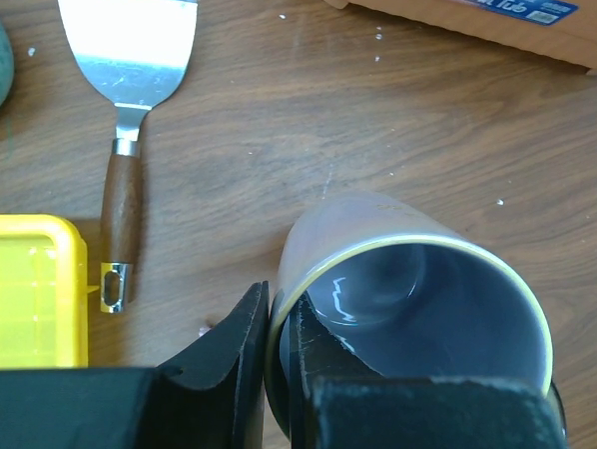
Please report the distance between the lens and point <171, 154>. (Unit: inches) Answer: About 11.8 in.
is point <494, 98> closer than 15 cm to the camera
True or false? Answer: False
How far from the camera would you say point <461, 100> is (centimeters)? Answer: The depth is 33.9 cm.
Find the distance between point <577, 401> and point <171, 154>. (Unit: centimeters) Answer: Estimated: 42.1 cm.
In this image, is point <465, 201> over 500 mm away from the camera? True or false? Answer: False
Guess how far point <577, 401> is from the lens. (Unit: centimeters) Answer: Close to 35.2 cm.
